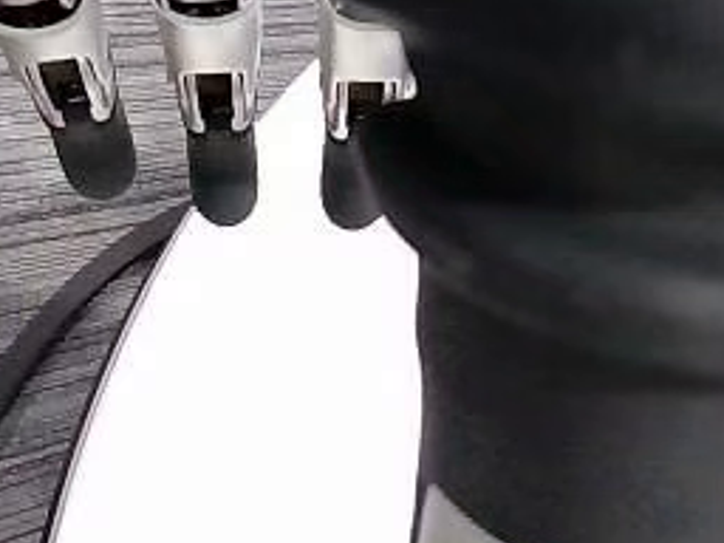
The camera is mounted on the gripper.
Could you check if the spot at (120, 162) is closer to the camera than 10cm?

no

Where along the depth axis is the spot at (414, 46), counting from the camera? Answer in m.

Looks like 0.063m.

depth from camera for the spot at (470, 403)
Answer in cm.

The depth is 6.7cm.

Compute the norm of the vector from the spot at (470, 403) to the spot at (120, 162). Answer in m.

Roughly 0.139m.

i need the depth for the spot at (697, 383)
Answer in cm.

Its depth is about 5.9cm.

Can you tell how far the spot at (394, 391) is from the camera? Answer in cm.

I'd say 32.7cm.

